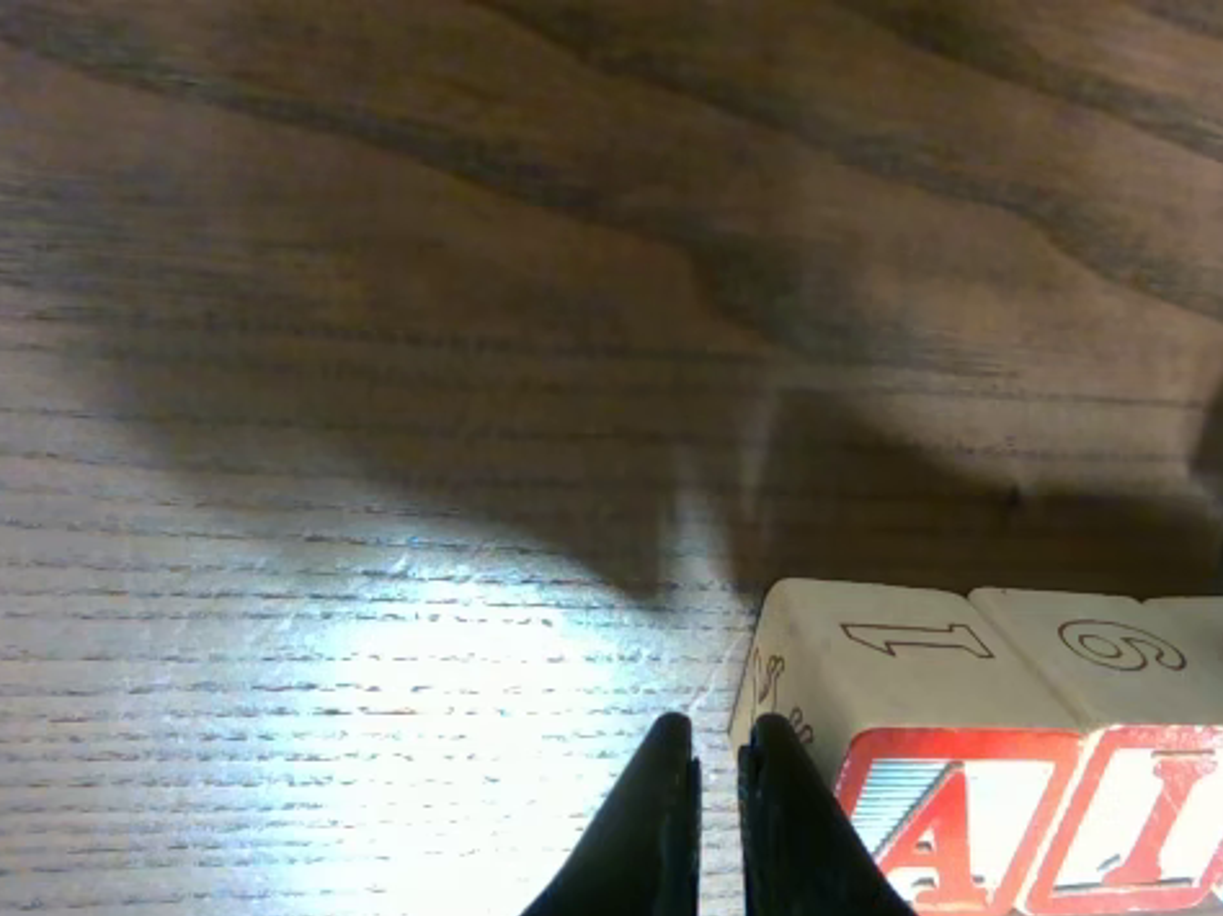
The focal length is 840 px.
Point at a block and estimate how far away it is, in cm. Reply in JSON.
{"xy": [932, 723], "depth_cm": 8.8}
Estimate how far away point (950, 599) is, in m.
0.12
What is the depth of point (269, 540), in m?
0.09
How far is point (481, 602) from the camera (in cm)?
10.3
